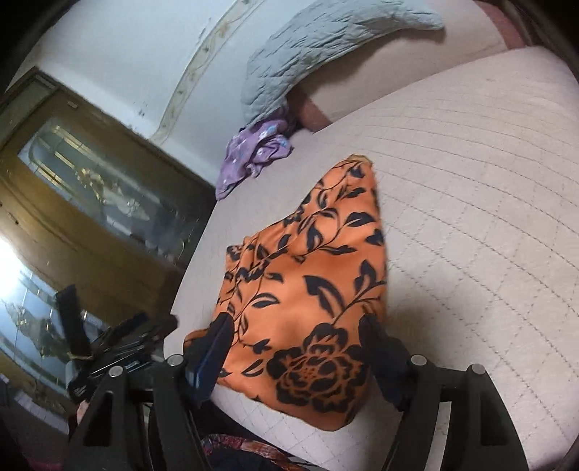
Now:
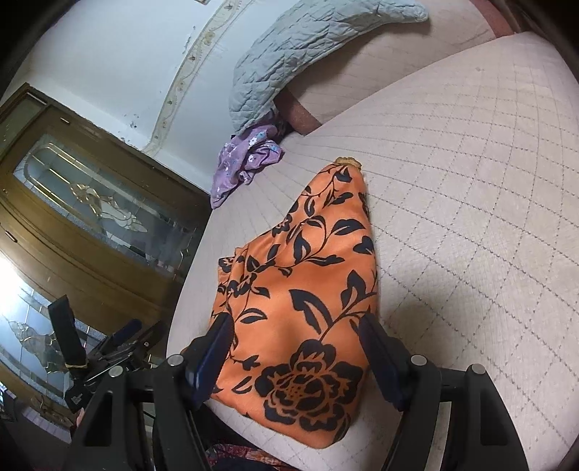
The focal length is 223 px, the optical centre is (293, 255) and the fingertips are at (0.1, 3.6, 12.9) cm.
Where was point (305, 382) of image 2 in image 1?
[319, 364]
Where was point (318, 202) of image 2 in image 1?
[331, 195]
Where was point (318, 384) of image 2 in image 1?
[332, 366]
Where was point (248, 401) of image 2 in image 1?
[259, 384]
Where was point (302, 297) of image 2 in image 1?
[316, 283]
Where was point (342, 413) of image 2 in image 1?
[353, 396]
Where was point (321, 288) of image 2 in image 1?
[334, 275]
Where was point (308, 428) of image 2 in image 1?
[320, 409]
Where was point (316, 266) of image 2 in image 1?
[329, 255]
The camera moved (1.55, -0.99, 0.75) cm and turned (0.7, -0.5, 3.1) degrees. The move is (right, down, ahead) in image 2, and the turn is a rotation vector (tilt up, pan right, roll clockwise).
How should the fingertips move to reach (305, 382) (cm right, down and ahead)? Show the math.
Match in image 1: (319, 364)
Lens distortion: significant, but it mostly cancels in the depth
Corrected for the turn = (319, 364) rotated by (-0.7, 0.5, -3.1) degrees = (327, 366)
Shift in x = 327 − 305 = 22 px
Pixels from centre = 327 − 293 = 34 px
Depth = (focal length × move right − pixels from centre × move ahead) / shift = (223 × 1.55 − 34 × 0.75) / 22 = (345.65 − 25.5) / 22 = 320.15 / 22 = 14.6 cm
Right of the camera ≈ 0.9 cm
Down from the camera ≈ 9.5 cm
Offset = (right, down, depth) − fingertips = (0.9, 9.5, 14.6) − (0.1, 3.6, 12.9) = (0.8, 5.9, 1.7) cm
Would the fingertips close on that exact spot? no
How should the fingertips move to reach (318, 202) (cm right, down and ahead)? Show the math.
Match in image 1: (331, 195)
Lens distortion: small
Corrected for the turn = (331, 195) rotated by (-0.7, 0.5, -3.1) degrees = (330, 196)
Shift in x = 330 − 318 = 12 px
Pixels from centre = 330 − 293 = 37 px
Depth = (focal length × move right − pixels from centre × move ahead) / shift = (223 × 1.55 − 37 × 0.75) / 12 = (345.65 − 27.75) / 12 = 317.9 / 12 = 26.5 cm
Right of the camera ≈ 3.1 cm
Down from the camera ≈ -6.4 cm
Offset = (right, down, depth) − fingertips = (3.1, -6.4, 26.5) − (0.1, 3.6, 12.9) = (3.0, -10.0, 13.6) cm
Would the fingertips close on that exact spot? no
